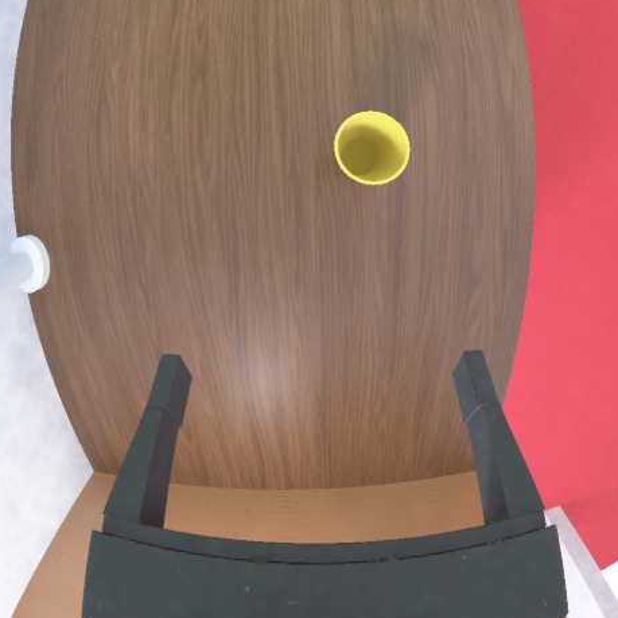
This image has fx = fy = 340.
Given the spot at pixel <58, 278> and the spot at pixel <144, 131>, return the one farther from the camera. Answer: spot at pixel <58, 278>
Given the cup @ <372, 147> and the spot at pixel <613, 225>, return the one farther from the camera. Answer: spot at pixel <613, 225>
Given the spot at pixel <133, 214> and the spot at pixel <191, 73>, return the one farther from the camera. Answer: spot at pixel <133, 214>
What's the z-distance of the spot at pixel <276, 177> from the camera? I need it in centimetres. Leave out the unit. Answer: 38.4
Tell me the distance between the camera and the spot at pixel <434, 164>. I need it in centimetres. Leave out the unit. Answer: 37.5
